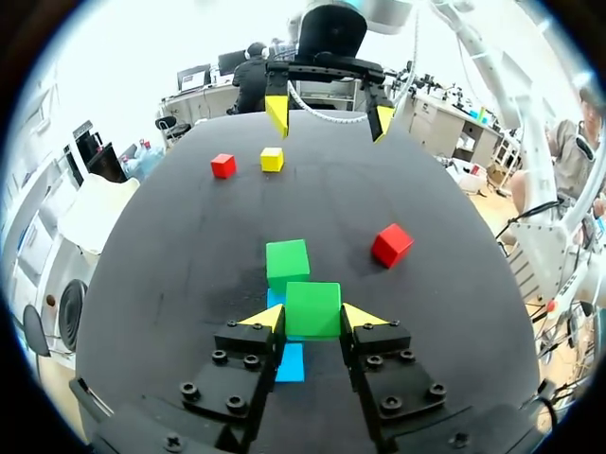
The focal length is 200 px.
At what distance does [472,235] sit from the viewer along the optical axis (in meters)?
0.244

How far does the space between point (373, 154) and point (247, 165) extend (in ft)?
0.819

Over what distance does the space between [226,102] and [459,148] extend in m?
2.796

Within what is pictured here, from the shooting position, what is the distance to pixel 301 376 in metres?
0.124

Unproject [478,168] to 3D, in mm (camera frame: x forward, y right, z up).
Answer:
(1515, 1800, 678)

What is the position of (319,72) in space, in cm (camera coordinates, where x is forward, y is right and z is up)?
(17.1, 0.8, 17.8)

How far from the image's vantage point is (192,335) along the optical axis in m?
0.148

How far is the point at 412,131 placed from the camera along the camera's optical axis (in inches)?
67.21

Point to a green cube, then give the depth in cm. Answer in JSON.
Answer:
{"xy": [312, 305], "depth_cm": 10.2}

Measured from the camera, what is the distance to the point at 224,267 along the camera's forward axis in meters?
0.201

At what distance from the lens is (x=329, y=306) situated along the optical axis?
0.333ft

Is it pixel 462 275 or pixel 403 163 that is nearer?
pixel 462 275

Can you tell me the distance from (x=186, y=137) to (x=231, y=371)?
24.62 inches

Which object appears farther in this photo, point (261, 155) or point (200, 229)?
point (261, 155)

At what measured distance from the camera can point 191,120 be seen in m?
2.050

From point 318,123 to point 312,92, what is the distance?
90.68 inches

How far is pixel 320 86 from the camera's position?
6.977 ft

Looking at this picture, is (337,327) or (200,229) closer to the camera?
(337,327)
